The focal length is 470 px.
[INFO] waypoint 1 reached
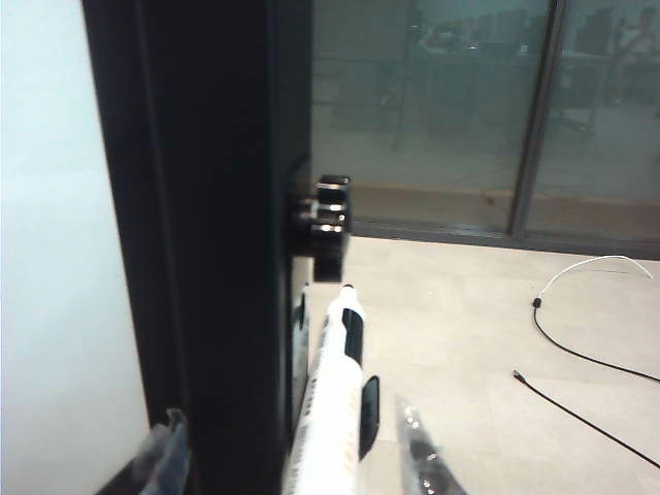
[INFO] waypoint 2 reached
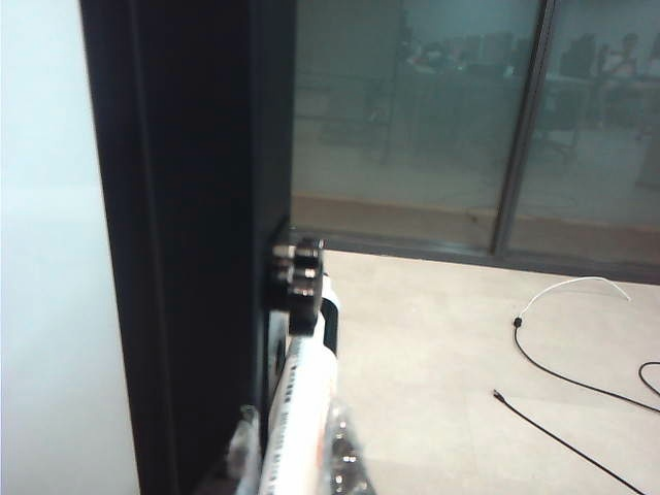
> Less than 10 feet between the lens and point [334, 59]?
yes
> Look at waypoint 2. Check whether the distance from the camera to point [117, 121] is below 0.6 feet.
yes
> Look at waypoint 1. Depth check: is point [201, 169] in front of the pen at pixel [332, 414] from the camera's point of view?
yes
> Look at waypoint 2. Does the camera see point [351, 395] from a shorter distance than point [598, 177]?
yes
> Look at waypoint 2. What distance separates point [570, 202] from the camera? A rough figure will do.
about 7 feet
